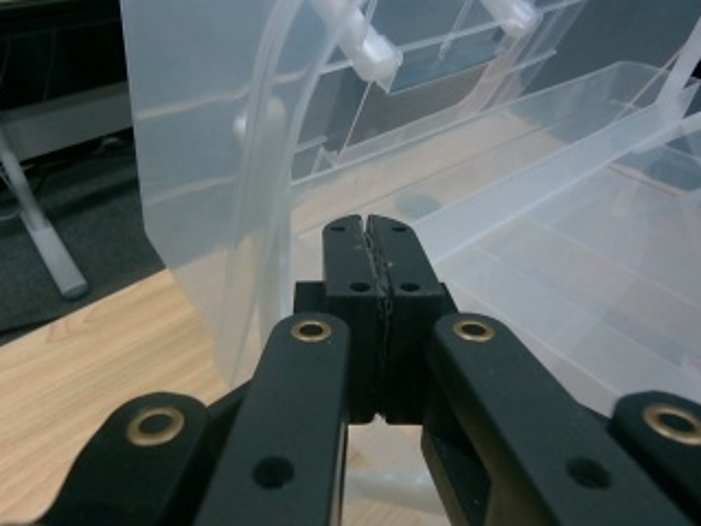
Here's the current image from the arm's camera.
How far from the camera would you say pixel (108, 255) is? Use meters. 1.44 meters
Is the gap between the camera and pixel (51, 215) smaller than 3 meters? yep
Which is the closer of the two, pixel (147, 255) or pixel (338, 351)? pixel (338, 351)
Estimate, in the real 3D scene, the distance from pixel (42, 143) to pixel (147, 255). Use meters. 0.46 meters
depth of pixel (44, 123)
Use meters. 1.37 meters
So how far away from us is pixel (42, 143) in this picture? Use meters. 1.39 meters
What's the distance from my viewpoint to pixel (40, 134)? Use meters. 1.38 meters
